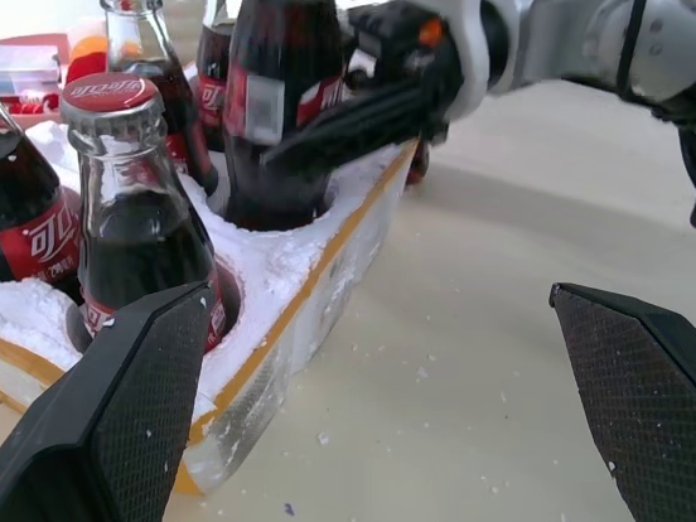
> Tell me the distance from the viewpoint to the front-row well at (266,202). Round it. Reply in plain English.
The distance between the lens and the front-row well at (266,202) is 24 centimetres.
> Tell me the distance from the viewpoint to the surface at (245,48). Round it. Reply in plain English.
The distance between the lens and the surface at (245,48) is 20 centimetres.
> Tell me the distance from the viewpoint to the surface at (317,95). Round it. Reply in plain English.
The distance between the lens and the surface at (317,95) is 21 centimetres.
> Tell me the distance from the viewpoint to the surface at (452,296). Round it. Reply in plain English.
The distance between the lens and the surface at (452,296) is 34 centimetres.
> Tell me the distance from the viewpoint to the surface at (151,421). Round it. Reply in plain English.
The distance between the lens and the surface at (151,421) is 7 centimetres.
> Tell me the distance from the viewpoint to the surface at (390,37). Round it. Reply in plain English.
The distance between the lens and the surface at (390,37) is 23 centimetres.
